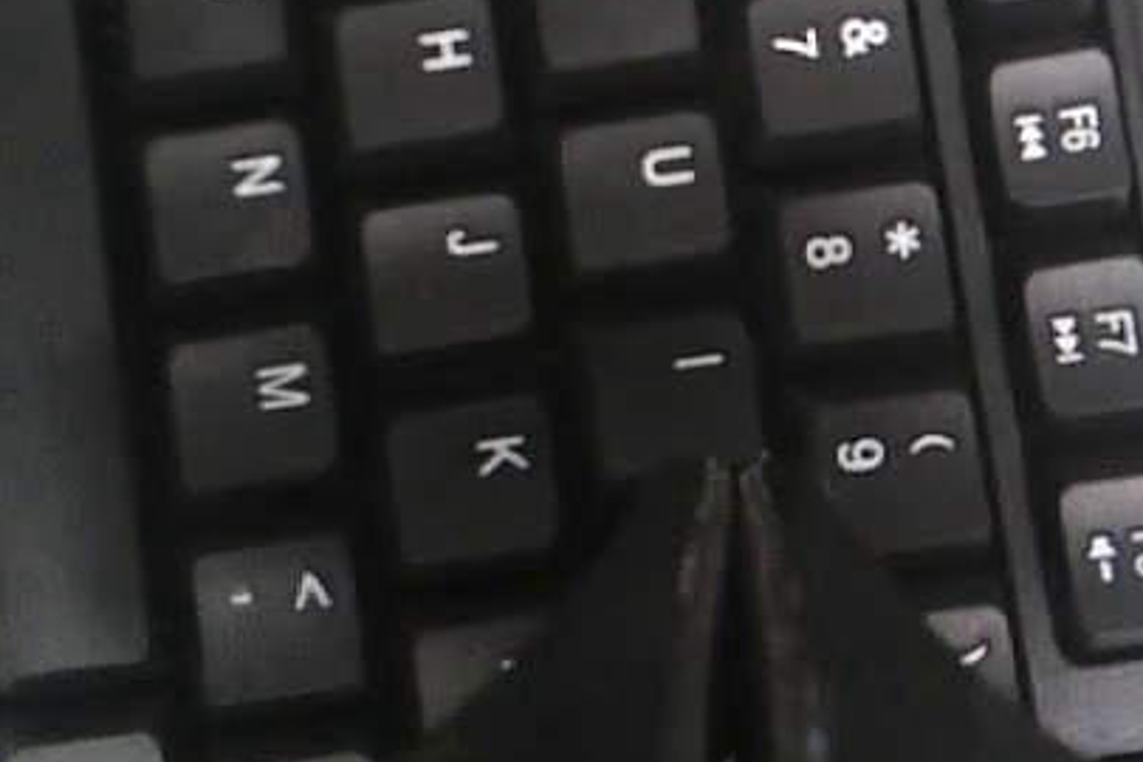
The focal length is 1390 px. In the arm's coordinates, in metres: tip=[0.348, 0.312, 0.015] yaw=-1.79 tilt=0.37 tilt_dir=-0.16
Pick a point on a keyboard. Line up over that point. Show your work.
Keyboard: pixel (464, 74)
Spot straight below the gripper: (732, 621)
Gap right in the picture ≈ -0.026 m
Gap up in the picture ≈ 0.049 m
Picture right, in the arm's axes = (cos(yaw), sin(yaw)) = (cos(-1.79), sin(-1.79)) = (-0.217, -0.976)
Picture up, in the arm's axes = (-sin(yaw), cos(yaw)) = (0.976, -0.217)
Move = gap right × picture right + gap up × picture up = -0.026 × (-0.217, -0.976) + 0.049 × (0.976, -0.217) = (0.053, 0.015) m
New position = tip + move = (0.348, 0.312) + (0.053, 0.015) = (0.401, 0.327) m
Length of the move = √(0.053² + 0.015²) = 0.055 m
Lined up before the move (within 0.02 m)? 0.055 ≥ 0.02, so no
